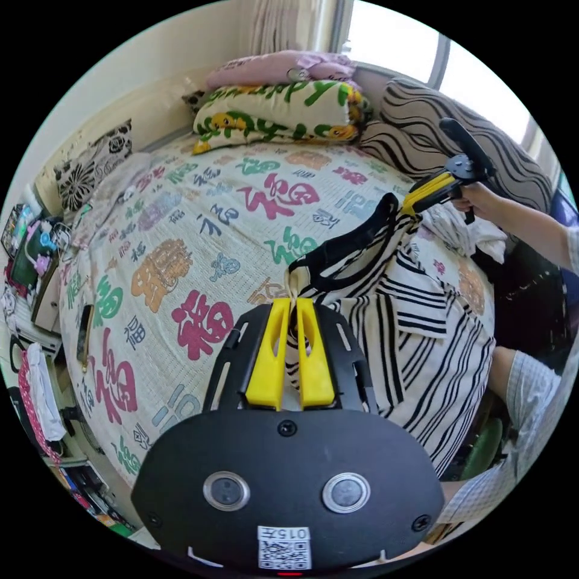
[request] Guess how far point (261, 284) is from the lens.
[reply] 0.39 m
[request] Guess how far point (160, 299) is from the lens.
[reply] 0.37 m
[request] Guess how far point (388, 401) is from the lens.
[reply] 0.30 m
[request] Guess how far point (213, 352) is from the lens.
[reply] 0.33 m
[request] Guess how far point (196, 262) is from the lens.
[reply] 0.41 m
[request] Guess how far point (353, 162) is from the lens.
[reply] 0.68 m
